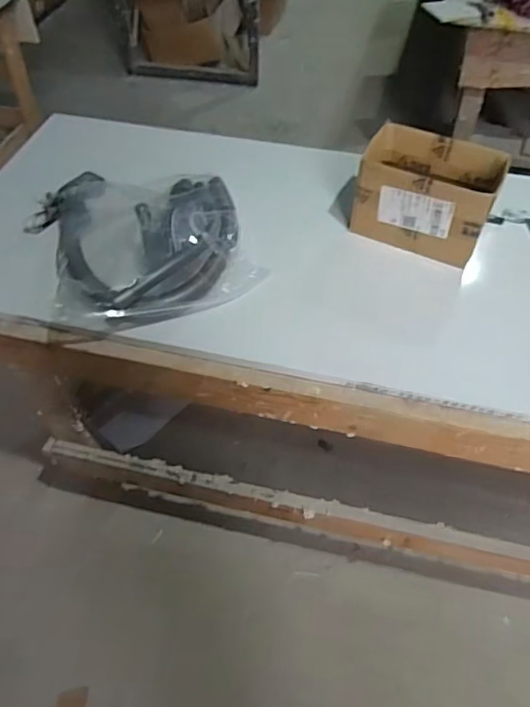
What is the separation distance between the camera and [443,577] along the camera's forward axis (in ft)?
4.320

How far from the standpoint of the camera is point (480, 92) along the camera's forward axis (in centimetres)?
191.8

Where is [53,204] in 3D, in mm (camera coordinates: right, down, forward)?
(-399, -281, 1015)

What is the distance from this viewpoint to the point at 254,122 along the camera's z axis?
2.670 metres

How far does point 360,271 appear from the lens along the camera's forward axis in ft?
3.240

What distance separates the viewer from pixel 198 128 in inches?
103.52

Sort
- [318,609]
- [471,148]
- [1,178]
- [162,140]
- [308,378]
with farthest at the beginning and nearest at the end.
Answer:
[318,609], [162,140], [1,178], [471,148], [308,378]

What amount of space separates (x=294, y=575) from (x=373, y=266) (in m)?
0.871

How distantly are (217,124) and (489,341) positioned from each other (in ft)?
6.879

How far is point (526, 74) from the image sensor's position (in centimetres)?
185.1

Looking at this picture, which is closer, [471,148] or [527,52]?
[471,148]

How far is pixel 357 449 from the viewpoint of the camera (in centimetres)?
160.6

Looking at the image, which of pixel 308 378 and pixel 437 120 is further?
pixel 437 120

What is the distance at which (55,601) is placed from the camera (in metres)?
1.452

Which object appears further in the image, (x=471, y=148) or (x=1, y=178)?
(x=1, y=178)

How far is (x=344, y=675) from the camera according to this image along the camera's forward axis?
1.297m

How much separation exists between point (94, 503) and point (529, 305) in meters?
1.210

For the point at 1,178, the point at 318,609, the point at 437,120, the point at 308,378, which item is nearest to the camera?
the point at 308,378

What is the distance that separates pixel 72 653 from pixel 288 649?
56.0cm

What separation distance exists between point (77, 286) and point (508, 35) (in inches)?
66.94

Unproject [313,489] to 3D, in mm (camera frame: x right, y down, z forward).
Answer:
(145, 408, 1608)

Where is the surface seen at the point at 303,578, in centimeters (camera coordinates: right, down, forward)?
(10.2, 59.3, 141.2)

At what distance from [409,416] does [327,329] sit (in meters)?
0.225
